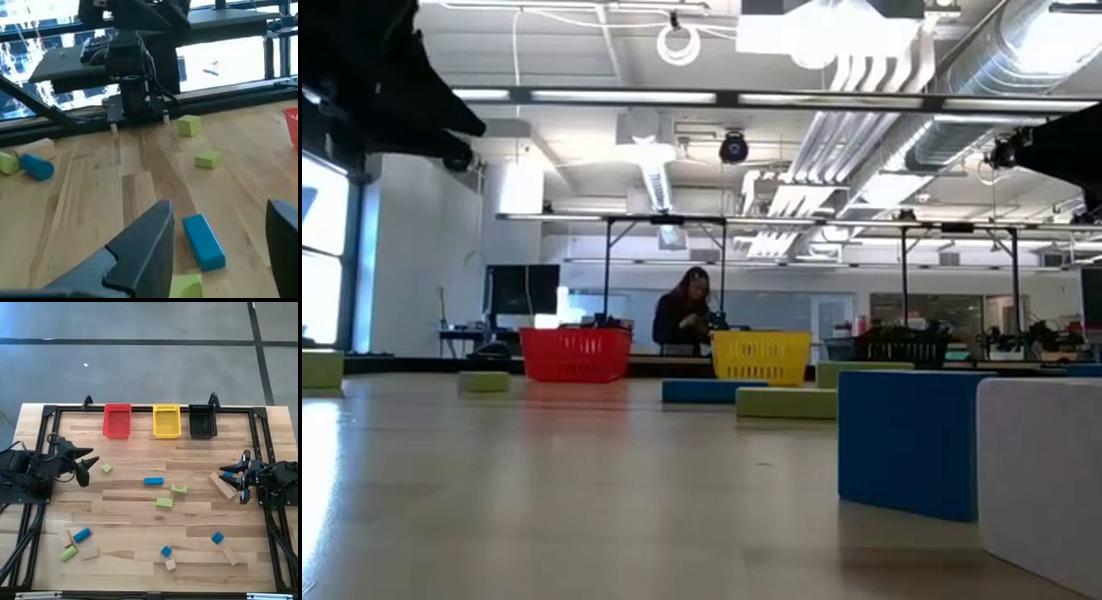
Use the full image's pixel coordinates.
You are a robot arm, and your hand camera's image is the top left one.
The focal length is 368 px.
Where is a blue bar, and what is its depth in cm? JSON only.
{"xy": [203, 243], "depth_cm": 36.1}
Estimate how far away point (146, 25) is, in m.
0.506
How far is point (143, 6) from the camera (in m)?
0.496
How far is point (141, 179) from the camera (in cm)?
52.7
